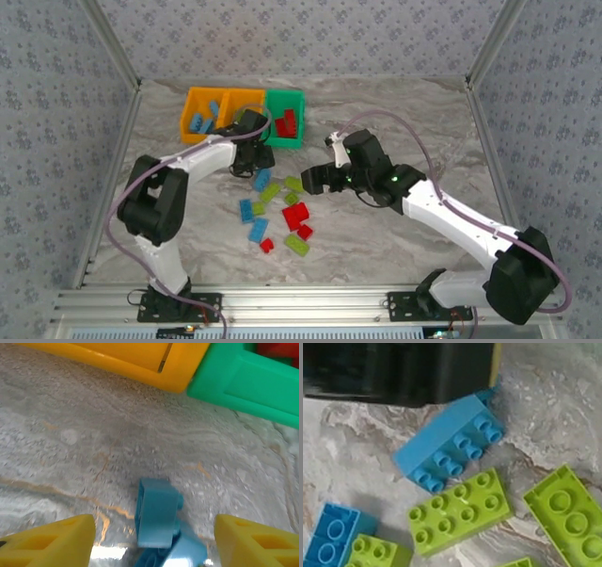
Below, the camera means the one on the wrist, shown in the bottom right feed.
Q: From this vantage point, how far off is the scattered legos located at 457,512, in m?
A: roughly 0.303 m
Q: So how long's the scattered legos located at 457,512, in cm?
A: roughly 6.2 cm
